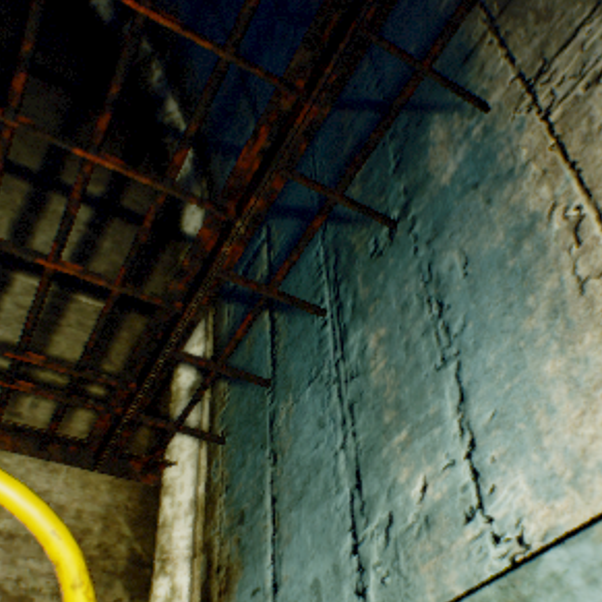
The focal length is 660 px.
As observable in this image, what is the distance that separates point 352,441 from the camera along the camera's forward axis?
1328mm

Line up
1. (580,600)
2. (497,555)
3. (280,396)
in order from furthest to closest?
1. (280,396)
2. (497,555)
3. (580,600)

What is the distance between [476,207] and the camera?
48.8 inches

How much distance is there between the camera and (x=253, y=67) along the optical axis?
1.26m

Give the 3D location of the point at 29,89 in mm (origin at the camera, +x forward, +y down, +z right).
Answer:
(3295, -934, -1242)

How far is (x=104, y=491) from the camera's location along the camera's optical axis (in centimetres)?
203

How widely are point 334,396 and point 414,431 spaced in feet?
1.14

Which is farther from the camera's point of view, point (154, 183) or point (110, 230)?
point (110, 230)

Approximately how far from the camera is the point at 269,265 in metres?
2.20

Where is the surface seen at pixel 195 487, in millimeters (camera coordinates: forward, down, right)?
(2047, 603, -332)

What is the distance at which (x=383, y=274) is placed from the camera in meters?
1.47

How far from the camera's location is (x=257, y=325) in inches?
82.8

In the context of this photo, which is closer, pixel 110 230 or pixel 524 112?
pixel 524 112

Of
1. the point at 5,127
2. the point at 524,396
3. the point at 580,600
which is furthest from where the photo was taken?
the point at 5,127

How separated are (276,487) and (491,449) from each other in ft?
2.43

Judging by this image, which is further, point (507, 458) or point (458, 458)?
point (458, 458)

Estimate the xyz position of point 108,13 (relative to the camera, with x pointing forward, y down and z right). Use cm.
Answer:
(406, -156, -107)

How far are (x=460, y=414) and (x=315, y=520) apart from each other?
1.52ft

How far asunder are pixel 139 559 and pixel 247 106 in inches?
75.1

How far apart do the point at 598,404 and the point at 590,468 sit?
0.27 feet

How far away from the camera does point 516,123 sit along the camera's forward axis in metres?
1.23

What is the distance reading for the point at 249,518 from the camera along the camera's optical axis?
5.41 feet

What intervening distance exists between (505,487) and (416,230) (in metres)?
0.65
